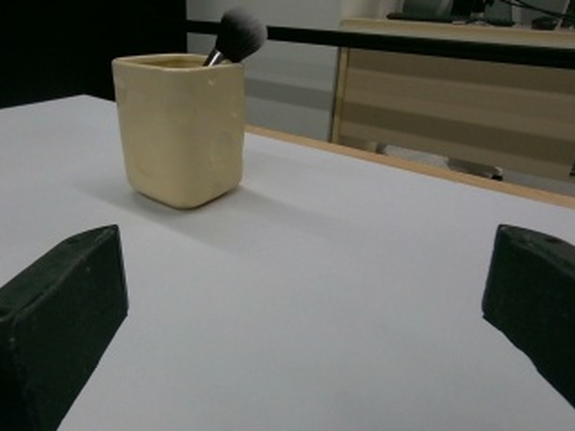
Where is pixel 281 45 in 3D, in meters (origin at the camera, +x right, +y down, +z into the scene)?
(-0.027, -0.672, 1.543)

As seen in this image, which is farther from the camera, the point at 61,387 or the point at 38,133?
the point at 38,133

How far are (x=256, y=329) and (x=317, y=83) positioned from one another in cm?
144.3

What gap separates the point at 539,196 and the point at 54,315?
48.1cm

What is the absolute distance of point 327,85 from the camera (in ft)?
4.936

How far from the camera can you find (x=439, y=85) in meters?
1.342

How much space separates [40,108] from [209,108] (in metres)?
0.437

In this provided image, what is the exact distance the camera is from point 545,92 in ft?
3.925

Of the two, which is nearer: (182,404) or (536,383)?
(182,404)

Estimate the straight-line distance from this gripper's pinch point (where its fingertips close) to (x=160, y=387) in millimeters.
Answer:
107

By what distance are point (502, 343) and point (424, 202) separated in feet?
0.558

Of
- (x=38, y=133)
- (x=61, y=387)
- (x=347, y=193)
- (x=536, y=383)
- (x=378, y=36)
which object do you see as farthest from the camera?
(x=378, y=36)

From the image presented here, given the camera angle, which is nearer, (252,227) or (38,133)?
(252,227)

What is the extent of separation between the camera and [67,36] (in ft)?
3.567

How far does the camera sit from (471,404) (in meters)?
0.173

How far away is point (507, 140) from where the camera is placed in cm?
131.1

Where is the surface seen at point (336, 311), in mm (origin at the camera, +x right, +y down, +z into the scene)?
(27, 54, 220)

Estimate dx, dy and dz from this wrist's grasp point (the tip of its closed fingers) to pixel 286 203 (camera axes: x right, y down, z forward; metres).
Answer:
(-0.005, -0.016, 0.224)

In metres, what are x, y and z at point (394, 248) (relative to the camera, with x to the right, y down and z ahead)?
(0.076, 0.024, 0.283)

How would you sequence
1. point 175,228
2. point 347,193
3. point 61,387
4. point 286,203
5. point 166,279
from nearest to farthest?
point 61,387, point 166,279, point 175,228, point 286,203, point 347,193

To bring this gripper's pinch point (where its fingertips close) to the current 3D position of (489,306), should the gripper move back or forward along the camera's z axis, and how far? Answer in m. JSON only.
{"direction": "back", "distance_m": 0.025}

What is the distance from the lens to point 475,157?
1.389m

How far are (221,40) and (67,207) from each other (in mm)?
180

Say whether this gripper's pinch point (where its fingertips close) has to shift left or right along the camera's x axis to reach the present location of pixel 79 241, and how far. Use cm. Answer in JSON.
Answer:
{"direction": "left", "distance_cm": 4.7}

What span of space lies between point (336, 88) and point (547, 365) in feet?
5.042

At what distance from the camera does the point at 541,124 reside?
123.9 centimetres

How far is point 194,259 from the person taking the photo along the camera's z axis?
0.255 metres
